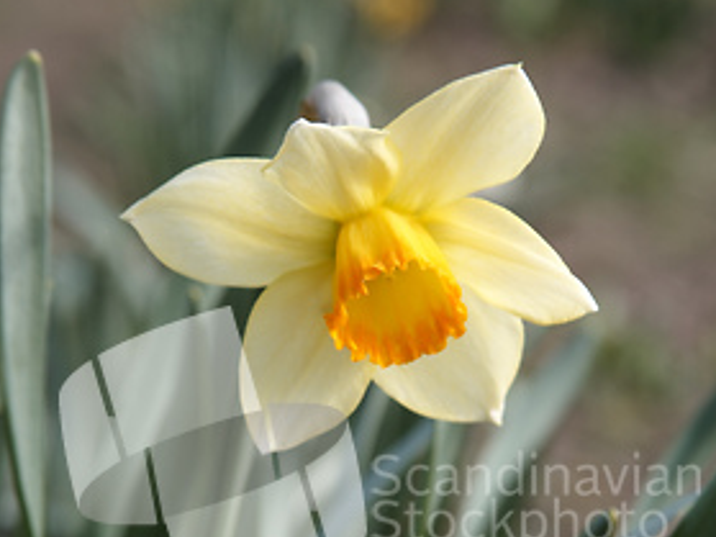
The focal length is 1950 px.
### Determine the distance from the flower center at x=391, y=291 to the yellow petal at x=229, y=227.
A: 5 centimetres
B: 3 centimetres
B: 3 centimetres

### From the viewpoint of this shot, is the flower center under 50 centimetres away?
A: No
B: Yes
B: Yes

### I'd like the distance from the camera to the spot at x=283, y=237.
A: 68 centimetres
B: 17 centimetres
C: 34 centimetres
C: 34 centimetres

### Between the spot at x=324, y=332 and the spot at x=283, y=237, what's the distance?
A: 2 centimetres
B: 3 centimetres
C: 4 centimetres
A: 2 centimetres

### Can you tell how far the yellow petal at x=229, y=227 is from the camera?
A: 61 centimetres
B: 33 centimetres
B: 33 centimetres

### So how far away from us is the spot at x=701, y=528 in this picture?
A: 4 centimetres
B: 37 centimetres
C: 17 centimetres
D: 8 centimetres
B: 37 centimetres

